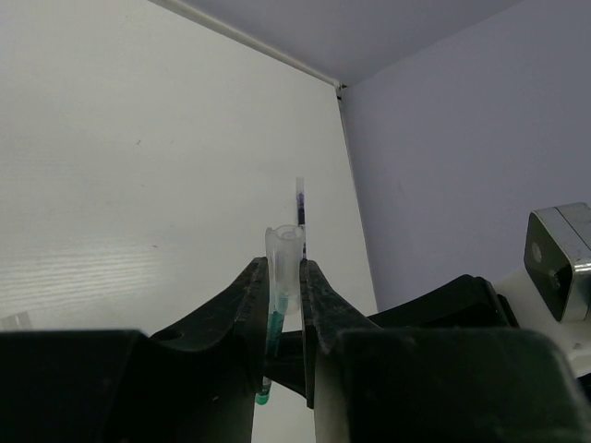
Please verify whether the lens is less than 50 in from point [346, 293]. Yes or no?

yes

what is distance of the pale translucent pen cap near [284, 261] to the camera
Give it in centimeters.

About 15.1 cm from the camera.

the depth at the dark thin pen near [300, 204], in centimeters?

60.4 cm from the camera.

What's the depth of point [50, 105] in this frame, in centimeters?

About 34.0 cm.

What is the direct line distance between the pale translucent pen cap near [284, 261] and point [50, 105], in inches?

Just about 12.8 in.

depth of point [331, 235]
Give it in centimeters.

Point [331, 235] sits about 65.8 cm away.

